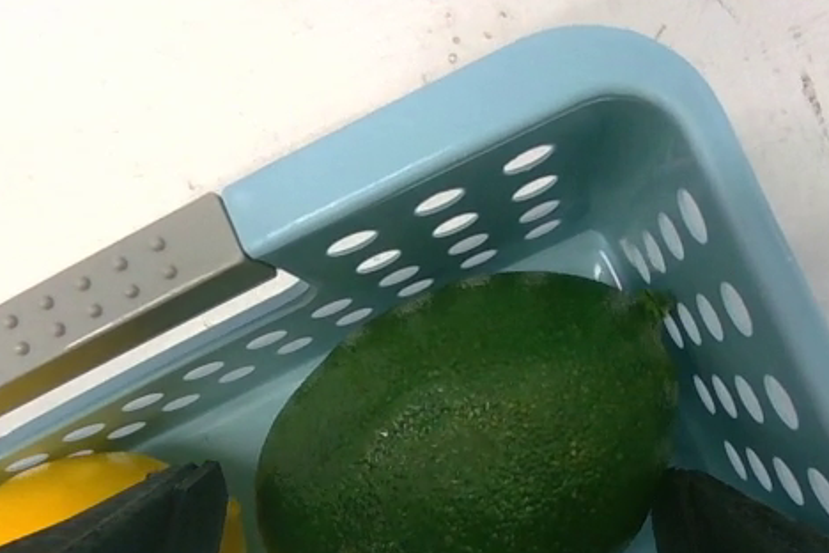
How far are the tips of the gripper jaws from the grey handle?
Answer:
7.6 cm
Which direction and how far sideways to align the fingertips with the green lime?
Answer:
0.6 cm right
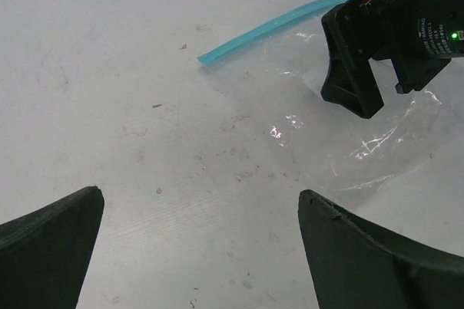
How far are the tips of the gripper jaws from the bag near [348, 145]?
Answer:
31.7 cm
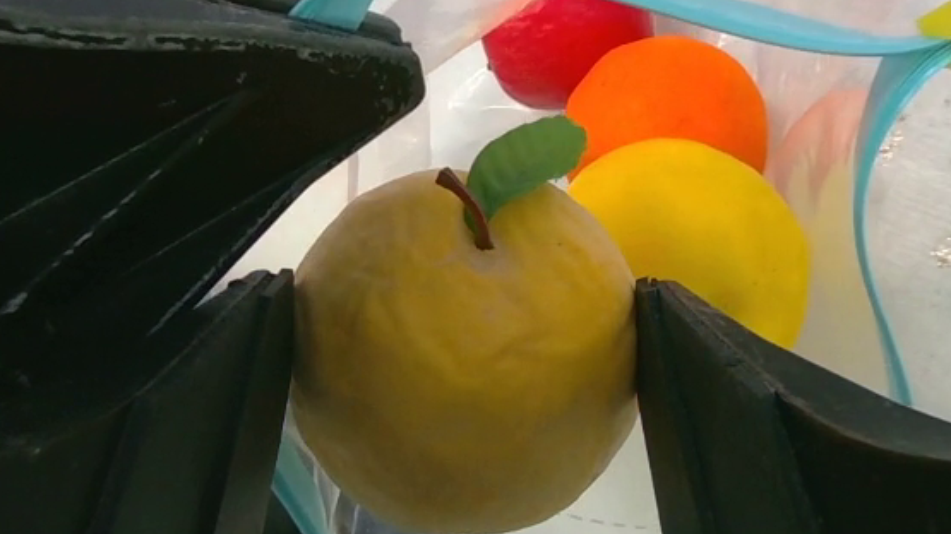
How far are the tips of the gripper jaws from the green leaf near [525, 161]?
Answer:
3.0 cm
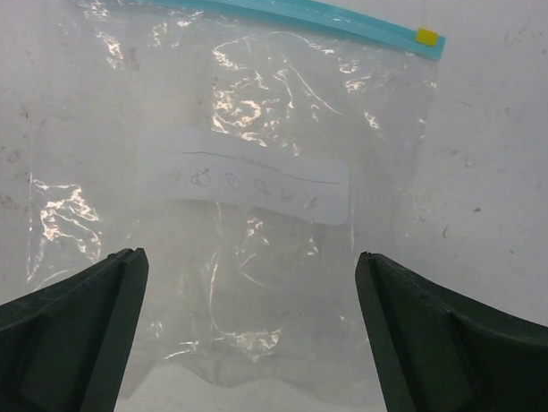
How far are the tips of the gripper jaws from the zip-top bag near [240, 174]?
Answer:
13.1 cm
